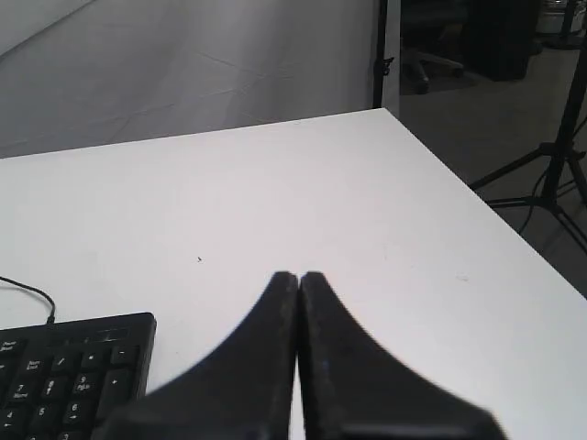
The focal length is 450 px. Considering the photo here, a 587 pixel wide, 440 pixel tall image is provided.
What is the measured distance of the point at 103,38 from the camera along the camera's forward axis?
870 millimetres

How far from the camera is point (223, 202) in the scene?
0.488 meters

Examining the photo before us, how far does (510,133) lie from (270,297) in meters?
2.293

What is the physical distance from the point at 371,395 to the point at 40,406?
11.81 inches

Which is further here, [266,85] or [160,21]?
[266,85]

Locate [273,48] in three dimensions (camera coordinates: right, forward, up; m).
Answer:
(-0.040, 0.967, 0.327)

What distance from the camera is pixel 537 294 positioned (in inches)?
13.92

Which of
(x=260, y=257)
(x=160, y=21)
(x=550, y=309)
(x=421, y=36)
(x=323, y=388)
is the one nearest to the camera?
(x=323, y=388)

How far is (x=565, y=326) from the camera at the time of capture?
1.071ft

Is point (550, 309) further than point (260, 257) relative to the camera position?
No

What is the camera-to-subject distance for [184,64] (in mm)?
935

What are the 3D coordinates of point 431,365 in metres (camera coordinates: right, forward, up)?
(0.093, 0.306, -0.110)

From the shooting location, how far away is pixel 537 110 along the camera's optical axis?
232.9cm

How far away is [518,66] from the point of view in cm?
271.0

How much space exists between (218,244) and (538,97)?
254.5cm

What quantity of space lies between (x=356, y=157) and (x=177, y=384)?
1.671ft

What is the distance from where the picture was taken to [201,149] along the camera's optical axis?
1.958ft
